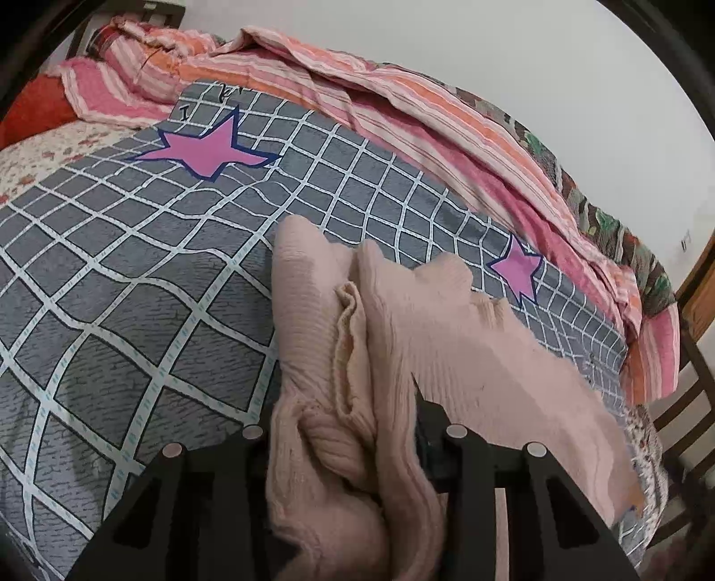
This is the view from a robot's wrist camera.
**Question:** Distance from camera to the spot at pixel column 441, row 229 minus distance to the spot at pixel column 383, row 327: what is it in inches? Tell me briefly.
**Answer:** My estimate is 9 inches.

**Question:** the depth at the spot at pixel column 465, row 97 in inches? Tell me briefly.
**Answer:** Looks like 15 inches.

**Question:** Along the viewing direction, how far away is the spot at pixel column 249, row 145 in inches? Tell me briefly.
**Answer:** Close to 11 inches.

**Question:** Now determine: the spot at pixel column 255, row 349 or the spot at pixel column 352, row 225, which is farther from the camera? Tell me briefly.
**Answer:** That's the spot at pixel column 352, row 225.

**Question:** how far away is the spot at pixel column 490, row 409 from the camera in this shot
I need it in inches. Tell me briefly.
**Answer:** Its depth is about 6 inches.

